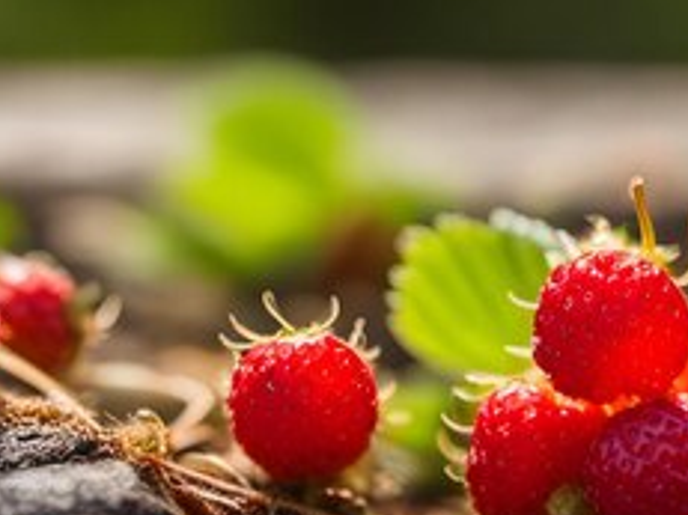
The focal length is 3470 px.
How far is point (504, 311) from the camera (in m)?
0.28
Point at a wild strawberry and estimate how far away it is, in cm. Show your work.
Location: (302, 403)
Endpoints: (269, 305), (335, 474)
Size in the image = sqrt((335 - 269)^2 + (474 - 305)^2) = 181 px
Actual size: about 1.4 cm
Depth = focal length * actual size / size in the image = 3470 * 1.4 / 181 = 26.8 cm
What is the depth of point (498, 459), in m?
0.26
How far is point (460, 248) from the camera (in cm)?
27.9
